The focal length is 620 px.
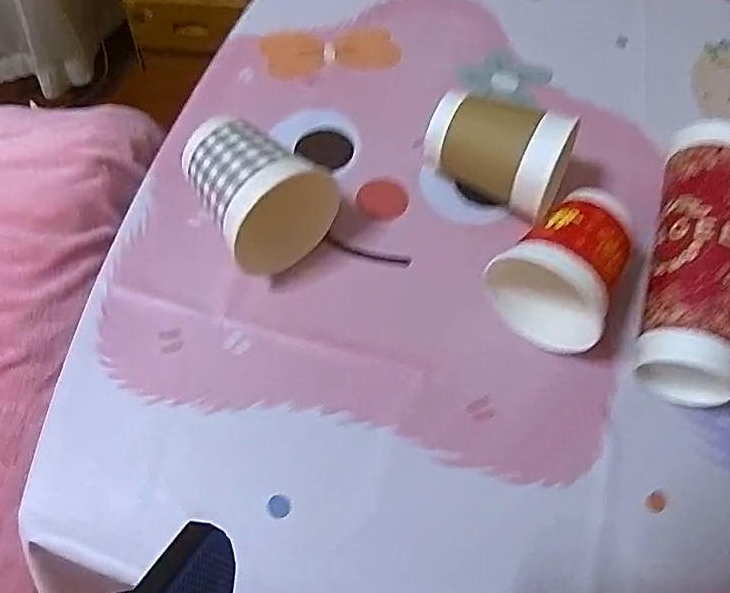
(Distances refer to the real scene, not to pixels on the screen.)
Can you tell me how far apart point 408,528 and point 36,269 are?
44.5 centimetres

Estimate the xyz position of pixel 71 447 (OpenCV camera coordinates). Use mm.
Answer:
(-186, 87, 343)

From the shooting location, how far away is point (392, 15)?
1.662 ft

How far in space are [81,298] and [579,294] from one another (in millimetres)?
465

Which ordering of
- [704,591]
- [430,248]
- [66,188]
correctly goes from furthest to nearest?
[66,188], [430,248], [704,591]

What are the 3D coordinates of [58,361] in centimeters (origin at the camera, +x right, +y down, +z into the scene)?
(-29.7, 5.5, 53.7)

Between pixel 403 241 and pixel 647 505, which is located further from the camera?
pixel 403 241

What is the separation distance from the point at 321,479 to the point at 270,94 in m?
0.292

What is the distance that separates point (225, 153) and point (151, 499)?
205 mm

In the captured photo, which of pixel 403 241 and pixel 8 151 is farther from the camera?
pixel 8 151

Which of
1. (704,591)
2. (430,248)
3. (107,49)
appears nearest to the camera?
(704,591)

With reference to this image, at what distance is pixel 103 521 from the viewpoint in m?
0.324

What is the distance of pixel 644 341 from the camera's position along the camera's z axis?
327mm

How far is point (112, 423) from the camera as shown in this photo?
0.350m

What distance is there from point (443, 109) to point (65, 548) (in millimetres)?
360

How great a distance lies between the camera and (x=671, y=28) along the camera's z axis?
1.717ft

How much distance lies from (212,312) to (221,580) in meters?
0.283

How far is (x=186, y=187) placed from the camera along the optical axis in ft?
1.389

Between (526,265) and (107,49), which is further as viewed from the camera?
(107,49)

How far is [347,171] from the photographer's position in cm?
42.9

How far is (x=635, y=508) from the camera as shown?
1.063 feet

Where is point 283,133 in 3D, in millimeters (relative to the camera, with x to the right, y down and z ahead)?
(-63, -120, 444)

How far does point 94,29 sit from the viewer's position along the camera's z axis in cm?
125.9
